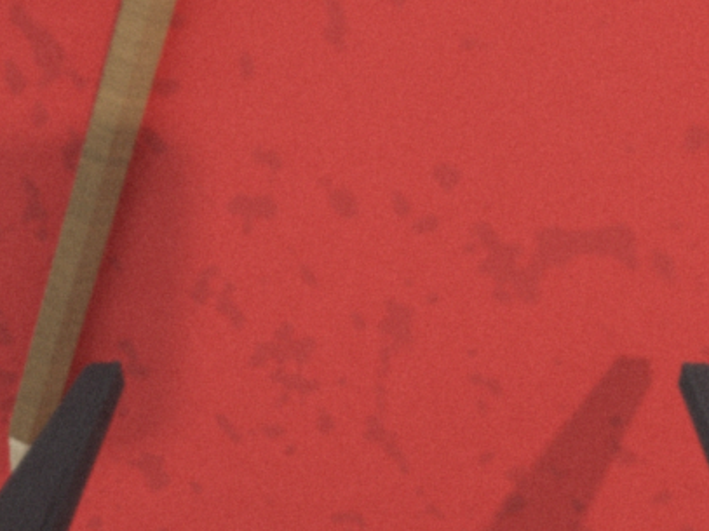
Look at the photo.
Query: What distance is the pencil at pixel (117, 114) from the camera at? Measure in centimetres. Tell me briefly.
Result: Approximately 13.4 cm.
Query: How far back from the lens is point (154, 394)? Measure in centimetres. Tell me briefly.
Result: Estimated at 15.9 cm.
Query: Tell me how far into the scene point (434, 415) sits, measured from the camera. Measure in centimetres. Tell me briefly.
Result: Around 14.5 cm.
